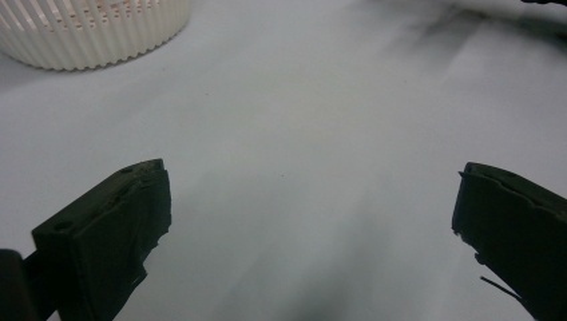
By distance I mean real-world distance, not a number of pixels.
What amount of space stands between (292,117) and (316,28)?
0.414 ft

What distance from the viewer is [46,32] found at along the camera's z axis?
0.584ft

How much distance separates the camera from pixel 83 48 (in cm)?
19.2

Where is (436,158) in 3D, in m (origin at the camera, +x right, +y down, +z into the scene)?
(0.101, -0.002, 0.192)

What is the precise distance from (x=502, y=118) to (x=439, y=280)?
15.5 centimetres

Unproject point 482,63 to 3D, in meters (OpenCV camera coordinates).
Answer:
(0.187, -0.092, 0.271)

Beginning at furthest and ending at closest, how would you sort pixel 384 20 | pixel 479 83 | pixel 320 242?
pixel 384 20
pixel 479 83
pixel 320 242

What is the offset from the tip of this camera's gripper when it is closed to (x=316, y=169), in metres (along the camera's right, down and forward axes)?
(0.010, -0.002, 0.062)

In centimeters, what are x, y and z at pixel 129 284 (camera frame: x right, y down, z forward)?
(-3.8, 3.0, 7.1)

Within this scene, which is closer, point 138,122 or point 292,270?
point 292,270

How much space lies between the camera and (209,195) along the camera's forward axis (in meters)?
0.157

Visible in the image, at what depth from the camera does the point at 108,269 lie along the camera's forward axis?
0.211ft

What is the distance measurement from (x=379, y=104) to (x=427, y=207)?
87mm

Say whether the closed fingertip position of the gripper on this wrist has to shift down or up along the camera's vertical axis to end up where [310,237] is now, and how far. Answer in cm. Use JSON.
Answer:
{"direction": "down", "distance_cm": 3.2}

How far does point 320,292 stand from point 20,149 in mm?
181

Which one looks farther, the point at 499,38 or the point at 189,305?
the point at 499,38

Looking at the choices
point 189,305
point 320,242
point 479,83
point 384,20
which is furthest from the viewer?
point 384,20

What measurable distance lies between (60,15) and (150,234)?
0.173 meters

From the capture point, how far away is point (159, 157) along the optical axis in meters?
0.169

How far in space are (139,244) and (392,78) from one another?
9.01 inches

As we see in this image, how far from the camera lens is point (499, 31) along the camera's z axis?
315mm

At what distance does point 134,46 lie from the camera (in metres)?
0.212

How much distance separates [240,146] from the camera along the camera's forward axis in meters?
0.181

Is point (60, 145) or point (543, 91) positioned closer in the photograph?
point (60, 145)

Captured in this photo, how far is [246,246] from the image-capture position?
143mm

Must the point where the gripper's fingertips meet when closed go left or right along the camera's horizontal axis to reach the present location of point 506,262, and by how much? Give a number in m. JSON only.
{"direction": "right", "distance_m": 0.045}

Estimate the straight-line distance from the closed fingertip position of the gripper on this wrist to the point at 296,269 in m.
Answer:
0.051
